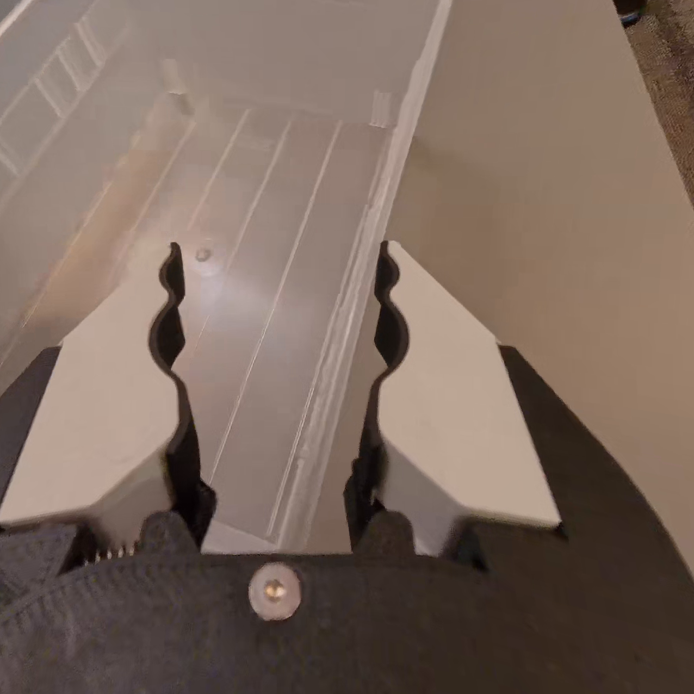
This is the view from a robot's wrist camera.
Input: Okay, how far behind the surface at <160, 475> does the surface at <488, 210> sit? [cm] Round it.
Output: 20
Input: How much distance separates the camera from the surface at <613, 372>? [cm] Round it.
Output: 24
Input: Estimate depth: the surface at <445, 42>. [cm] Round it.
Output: 32
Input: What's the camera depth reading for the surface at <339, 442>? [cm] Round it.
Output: 23
